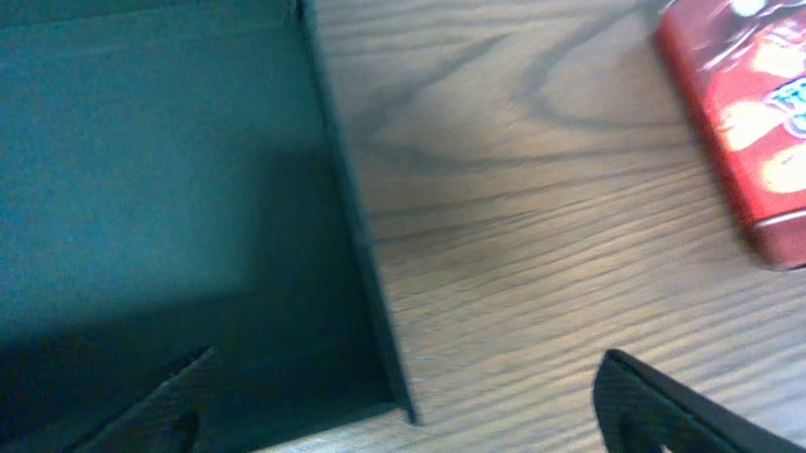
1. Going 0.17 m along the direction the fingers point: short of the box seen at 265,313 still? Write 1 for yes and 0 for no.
0
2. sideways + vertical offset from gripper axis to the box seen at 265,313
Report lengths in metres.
Left by 0.060 m; down by 0.038 m.
